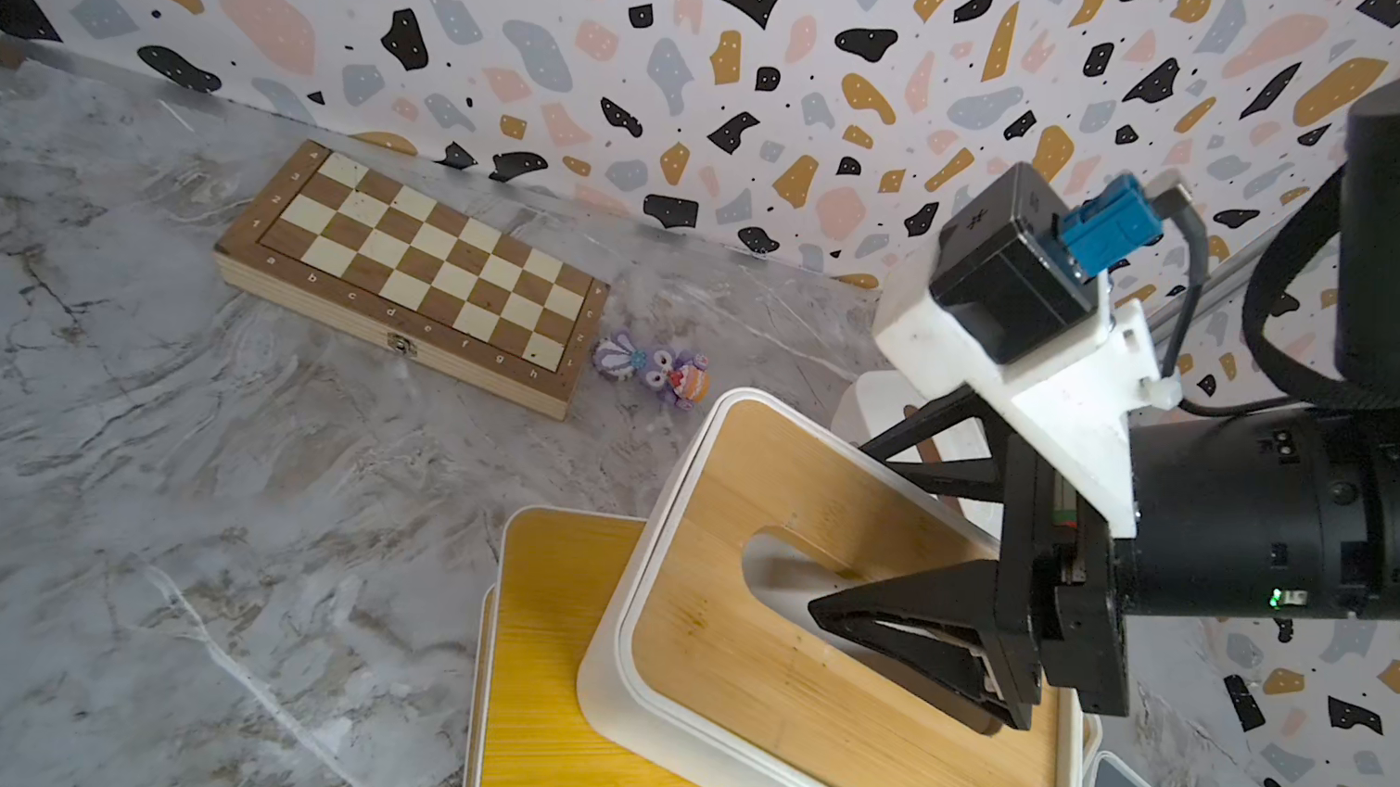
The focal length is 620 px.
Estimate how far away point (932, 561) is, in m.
0.24
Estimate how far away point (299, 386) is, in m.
0.42
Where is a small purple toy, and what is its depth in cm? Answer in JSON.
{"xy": [671, 369], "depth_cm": 51.5}
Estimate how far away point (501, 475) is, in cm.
45.0
